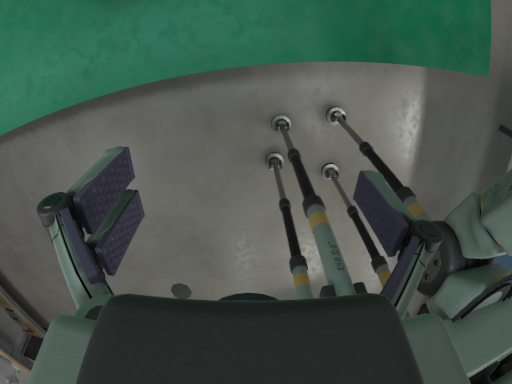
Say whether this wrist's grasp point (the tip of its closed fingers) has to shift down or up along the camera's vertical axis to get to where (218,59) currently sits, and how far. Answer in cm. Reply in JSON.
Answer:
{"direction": "up", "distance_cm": 18.9}

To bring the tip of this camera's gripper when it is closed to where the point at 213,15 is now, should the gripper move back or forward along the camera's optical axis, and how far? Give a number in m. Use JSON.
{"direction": "forward", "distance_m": 0.168}

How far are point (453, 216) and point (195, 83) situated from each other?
111.4 centimetres

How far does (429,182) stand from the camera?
1.413m

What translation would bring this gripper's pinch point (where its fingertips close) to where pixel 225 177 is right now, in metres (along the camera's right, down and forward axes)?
(-0.158, -0.073, 1.225)

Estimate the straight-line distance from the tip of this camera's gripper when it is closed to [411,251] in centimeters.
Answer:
8.5

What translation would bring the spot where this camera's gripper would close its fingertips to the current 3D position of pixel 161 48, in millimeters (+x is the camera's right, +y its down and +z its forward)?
(-136, -209, 189)

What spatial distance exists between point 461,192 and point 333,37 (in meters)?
1.830

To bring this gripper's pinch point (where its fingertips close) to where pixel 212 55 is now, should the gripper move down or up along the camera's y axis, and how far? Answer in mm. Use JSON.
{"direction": "up", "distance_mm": 195}

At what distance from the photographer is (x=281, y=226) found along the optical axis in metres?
1.554

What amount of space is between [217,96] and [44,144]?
113.6 centimetres

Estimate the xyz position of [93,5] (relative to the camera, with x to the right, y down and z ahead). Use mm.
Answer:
(-255, -292, 267)

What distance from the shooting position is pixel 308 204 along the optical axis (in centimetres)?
60.0

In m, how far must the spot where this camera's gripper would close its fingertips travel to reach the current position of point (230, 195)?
1.295

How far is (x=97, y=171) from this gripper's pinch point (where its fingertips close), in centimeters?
7.3

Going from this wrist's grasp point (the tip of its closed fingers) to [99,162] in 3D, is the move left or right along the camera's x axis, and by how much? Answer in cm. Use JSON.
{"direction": "left", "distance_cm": 6.7}

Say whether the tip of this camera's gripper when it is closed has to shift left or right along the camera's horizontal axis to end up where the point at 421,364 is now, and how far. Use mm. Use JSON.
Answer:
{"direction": "right", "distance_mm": 34}

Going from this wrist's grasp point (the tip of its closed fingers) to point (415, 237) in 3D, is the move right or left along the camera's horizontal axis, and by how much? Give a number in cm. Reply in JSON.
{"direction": "right", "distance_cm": 6.6}

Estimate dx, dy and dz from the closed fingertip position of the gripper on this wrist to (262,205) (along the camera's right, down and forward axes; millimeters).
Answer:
(42, 82, 1331)

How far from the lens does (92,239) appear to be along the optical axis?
0.096m
